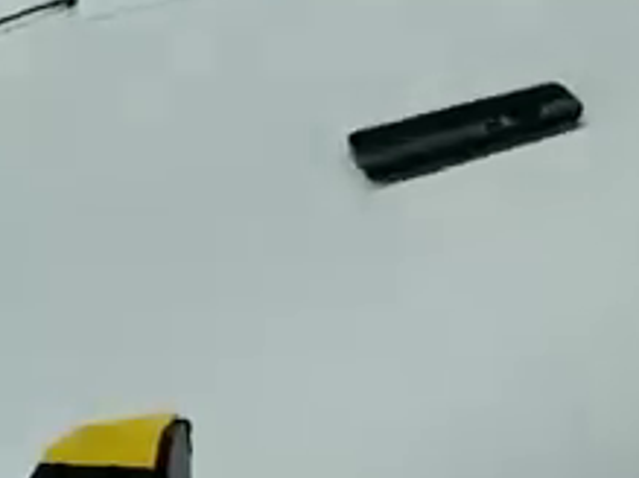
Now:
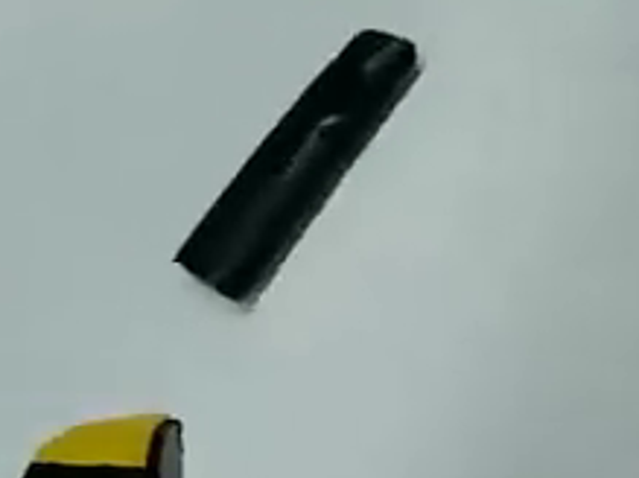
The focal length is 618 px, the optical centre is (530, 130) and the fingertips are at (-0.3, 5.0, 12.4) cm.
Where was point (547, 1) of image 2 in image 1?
out of view
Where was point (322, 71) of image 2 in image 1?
[513, 91]
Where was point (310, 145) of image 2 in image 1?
[478, 126]
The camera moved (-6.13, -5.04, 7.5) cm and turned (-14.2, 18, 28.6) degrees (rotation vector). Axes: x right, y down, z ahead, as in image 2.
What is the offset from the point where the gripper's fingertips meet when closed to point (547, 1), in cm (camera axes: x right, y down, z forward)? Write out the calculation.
In image 1: out of view, so can't triangulate
Estimated depth: about 33.6 cm
Right of the camera: about 0.9 cm
Down from the camera: about -7.2 cm
From the fingertips = (right, down, depth) - fingertips = (0.9, -7.2, 33.6) - (-0.3, 5.0, 12.4) = (1.2, -12.2, 21.2) cm
Between the fingers? no
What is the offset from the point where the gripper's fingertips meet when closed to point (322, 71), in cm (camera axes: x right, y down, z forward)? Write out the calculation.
In image 1: (513, 91)
Lens distortion: small
With the camera's turn undone = (513, 91) rotated by (14.2, -18, -28.6) degrees = (252, -5)
Disparity in y = -5 - 71 = -76 px
Pixels from centre = -5 - 130 = -135 px
Depth = (focal length * move down - pixels from centre * move ahead) / disparity = (618 * (-5.04) - (-135) * 7.5) / (-76) = (-3114.72 - (-1012.5)) / (-76) = -2102.22 / (-76) = 27.7 cm
Right of the camera: about -9.7 cm
Down from the camera: about -2.8 cm
From the fingertips = (right, down, depth) - fingertips = (-9.7, -2.8, 27.7) - (-0.3, 5.0, 12.4) = (-9.4, -7.8, 15.3) cm
Between the fingers? no
